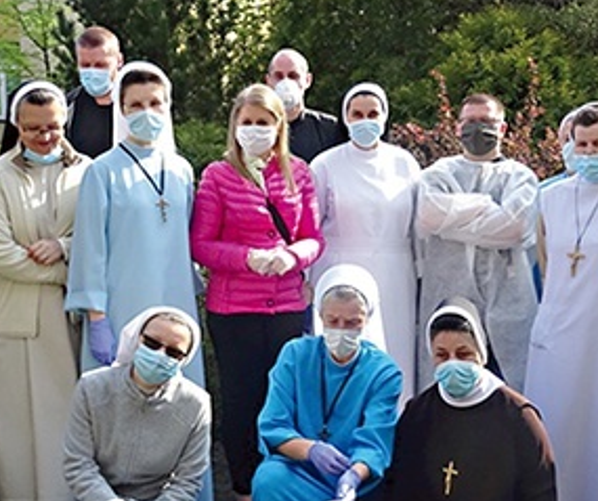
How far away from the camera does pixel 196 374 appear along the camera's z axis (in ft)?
16.9

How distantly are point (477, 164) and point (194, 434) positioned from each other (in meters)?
2.06

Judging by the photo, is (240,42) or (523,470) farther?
(240,42)

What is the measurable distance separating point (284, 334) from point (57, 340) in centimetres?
114

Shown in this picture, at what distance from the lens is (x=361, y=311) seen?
438cm

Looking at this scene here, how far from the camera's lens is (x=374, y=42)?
11.4m

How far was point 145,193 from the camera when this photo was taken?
501 cm

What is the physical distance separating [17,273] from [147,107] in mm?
1025

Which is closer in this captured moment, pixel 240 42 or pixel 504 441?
pixel 504 441

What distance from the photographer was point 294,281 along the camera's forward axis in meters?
5.17

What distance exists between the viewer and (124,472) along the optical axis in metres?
4.33

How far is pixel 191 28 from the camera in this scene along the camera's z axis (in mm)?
10536

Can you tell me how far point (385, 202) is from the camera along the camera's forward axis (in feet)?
17.5

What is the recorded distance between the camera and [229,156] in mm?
5081

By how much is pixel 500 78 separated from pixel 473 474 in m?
5.85

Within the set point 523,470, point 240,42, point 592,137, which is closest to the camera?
point 523,470

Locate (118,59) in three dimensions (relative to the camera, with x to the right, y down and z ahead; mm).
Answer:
(-1051, -1107, 6009)

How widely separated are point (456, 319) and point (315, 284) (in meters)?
1.18

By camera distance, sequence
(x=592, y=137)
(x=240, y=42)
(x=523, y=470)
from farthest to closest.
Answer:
(x=240, y=42) → (x=592, y=137) → (x=523, y=470)

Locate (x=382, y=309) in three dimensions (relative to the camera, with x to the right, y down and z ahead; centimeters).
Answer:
(43, 30, 532)

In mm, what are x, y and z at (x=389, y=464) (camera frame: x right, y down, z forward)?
(382, 910, 4376)

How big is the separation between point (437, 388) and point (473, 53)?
5.96 m

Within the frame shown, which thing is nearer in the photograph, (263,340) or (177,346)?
(177,346)
